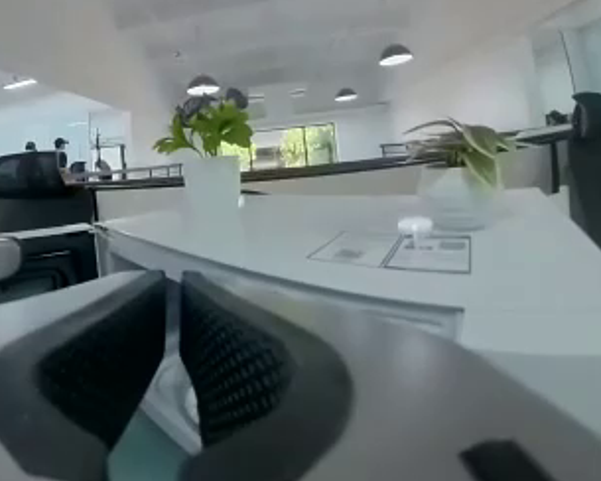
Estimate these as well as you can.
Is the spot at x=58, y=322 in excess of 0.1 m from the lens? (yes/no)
No
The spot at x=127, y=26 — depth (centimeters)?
324.6 cm
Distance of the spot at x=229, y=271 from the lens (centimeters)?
20.1 cm
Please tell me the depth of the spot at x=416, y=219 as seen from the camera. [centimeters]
27.0 cm
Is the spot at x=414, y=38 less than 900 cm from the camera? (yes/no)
Yes
